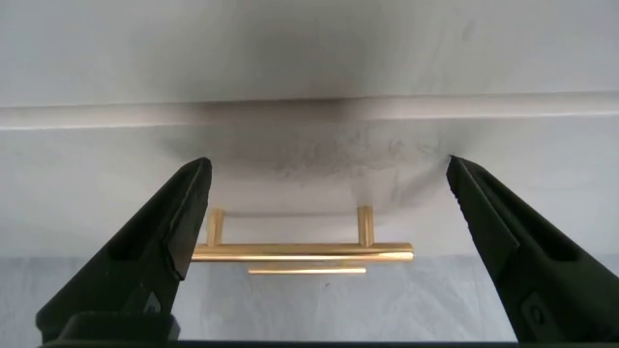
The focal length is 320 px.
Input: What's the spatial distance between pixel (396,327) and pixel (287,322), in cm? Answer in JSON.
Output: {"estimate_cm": 20.2}
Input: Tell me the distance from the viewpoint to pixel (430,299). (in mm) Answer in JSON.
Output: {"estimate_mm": 585}
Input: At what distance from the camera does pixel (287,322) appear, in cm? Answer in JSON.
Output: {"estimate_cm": 52.4}
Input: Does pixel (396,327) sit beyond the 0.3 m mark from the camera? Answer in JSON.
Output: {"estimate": true}
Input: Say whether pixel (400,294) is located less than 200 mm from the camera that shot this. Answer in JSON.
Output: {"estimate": false}
